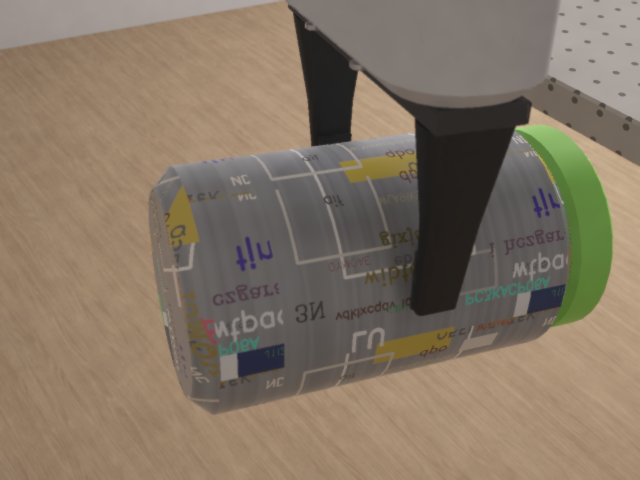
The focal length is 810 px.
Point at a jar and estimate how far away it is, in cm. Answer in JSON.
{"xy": [339, 264], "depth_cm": 21.3}
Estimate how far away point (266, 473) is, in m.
1.374
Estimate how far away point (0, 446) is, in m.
1.416
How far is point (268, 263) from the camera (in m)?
0.207
